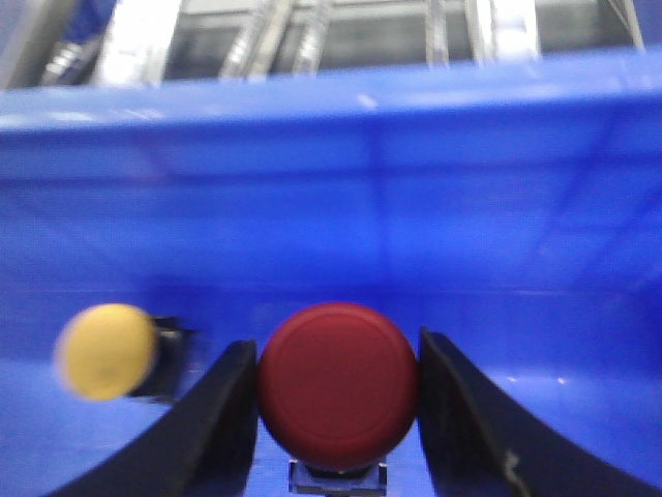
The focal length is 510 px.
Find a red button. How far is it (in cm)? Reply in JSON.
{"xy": [338, 380], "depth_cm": 10.0}
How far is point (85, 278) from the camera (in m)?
0.27
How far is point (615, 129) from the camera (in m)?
0.14
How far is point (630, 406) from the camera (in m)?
0.23
